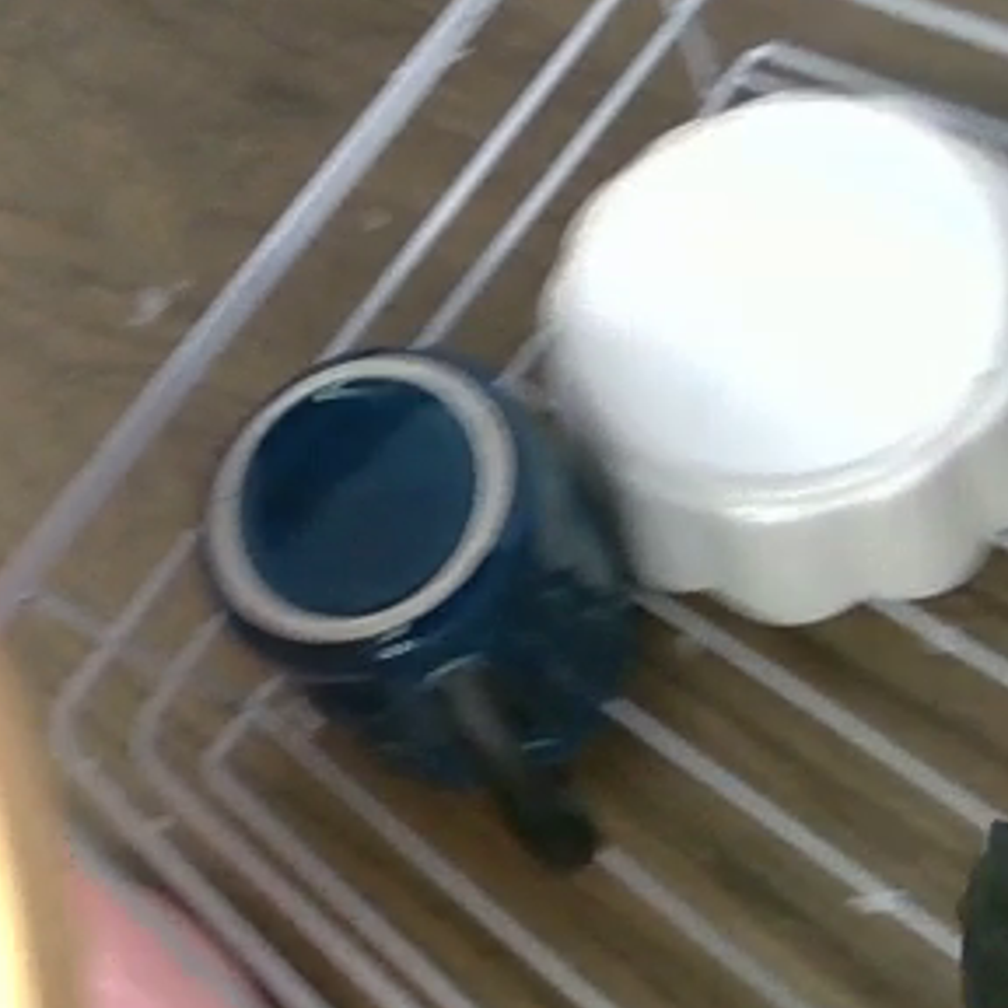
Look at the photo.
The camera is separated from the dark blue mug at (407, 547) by 295 millimeters.
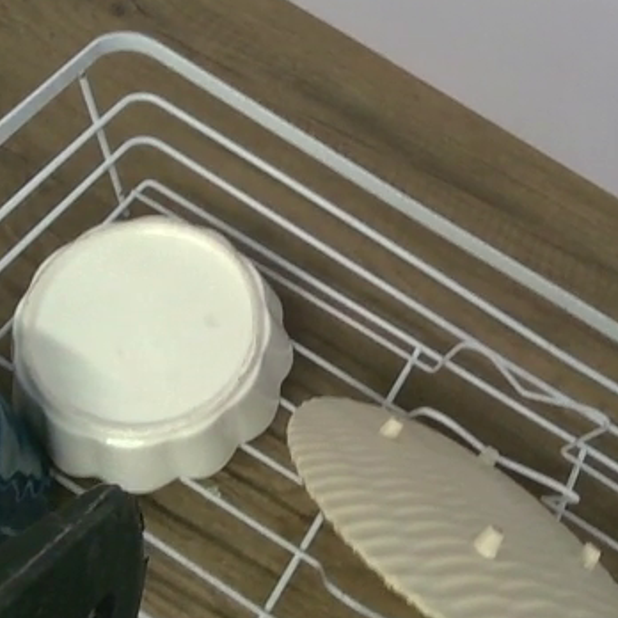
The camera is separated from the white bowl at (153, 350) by 323 millimeters.
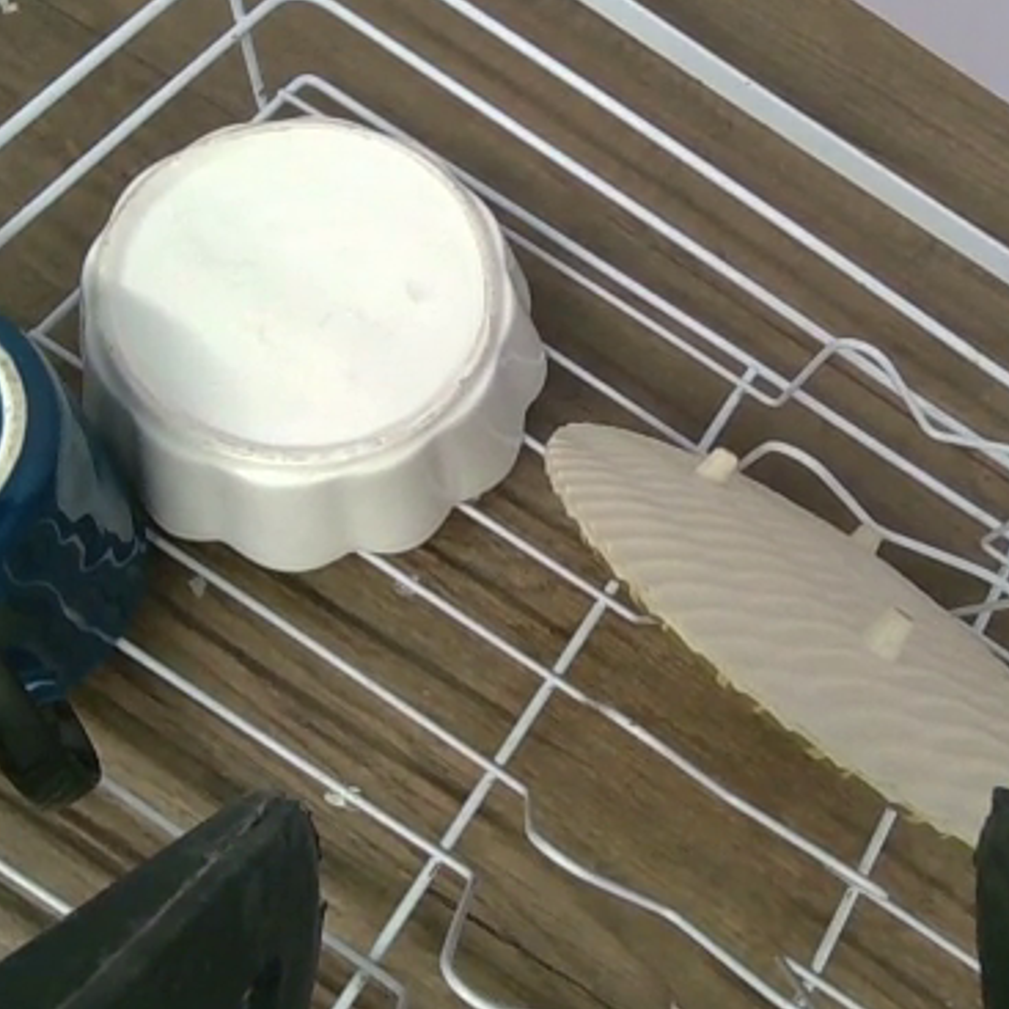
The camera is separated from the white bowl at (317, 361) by 294 millimeters.
